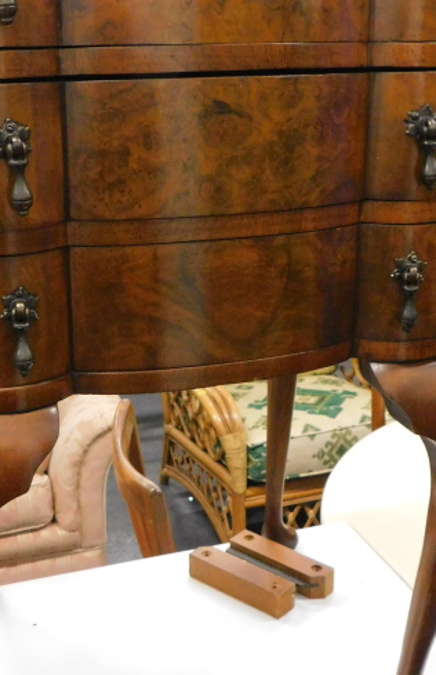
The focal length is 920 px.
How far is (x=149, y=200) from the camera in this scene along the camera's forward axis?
0.69 m

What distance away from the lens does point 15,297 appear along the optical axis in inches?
26.8

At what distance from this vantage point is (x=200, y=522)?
2.61 metres

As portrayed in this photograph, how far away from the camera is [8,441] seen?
0.70 m

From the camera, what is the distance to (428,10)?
0.72m

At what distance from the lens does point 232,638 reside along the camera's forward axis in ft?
3.30

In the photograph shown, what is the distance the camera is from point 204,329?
2.41 feet

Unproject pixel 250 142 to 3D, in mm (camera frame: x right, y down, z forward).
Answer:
(25, -149, 701)

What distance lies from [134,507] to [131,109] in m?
0.63

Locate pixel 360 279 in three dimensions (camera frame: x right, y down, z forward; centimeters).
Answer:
(12, -5, 79)

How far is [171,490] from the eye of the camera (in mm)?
2841

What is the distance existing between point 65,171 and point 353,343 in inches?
11.7

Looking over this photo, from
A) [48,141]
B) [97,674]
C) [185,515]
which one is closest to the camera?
[48,141]

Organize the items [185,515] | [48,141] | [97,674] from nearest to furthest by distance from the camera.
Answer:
[48,141]
[97,674]
[185,515]

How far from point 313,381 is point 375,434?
984mm

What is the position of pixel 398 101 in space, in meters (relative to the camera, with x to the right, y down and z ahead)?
(0.14, -0.19, 0.74)

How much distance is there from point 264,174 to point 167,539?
606 mm

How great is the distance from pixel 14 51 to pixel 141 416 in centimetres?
273

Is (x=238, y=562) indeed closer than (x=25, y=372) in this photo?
No

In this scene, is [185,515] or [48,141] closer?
[48,141]

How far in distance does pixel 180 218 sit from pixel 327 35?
0.18m

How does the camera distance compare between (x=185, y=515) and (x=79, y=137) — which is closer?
(x=79, y=137)

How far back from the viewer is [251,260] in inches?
28.8
